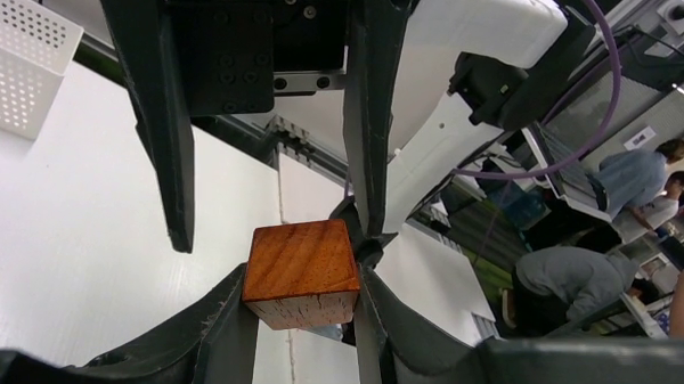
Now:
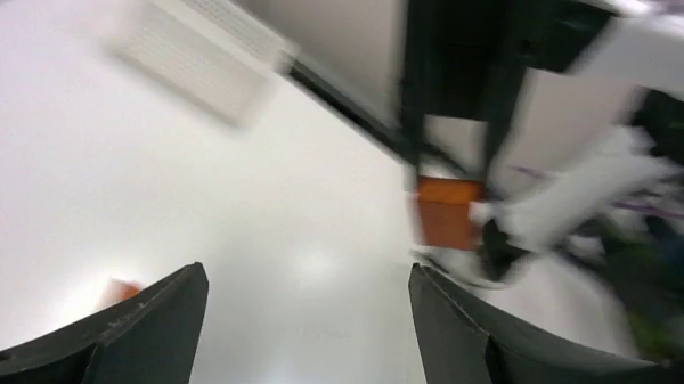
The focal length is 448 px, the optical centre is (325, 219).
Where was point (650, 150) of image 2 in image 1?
[469, 118]
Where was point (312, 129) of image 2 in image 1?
[114, 139]
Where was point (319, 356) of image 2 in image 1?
out of view
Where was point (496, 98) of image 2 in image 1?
moved
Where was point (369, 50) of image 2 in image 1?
hidden
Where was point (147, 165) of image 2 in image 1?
out of view
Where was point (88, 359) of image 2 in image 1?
on the gripper
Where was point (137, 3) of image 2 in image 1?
out of view
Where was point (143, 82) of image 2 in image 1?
out of view
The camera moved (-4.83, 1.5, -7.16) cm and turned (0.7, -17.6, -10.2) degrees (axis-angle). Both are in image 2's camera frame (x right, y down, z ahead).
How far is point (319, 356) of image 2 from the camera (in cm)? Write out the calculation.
Match in image 1: out of view, so can't triangulate
Depth by eye: about 51.6 cm
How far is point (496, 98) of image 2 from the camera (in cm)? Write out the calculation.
Match in image 1: it moved, so can't triangulate
Depth by eye: about 23.8 cm
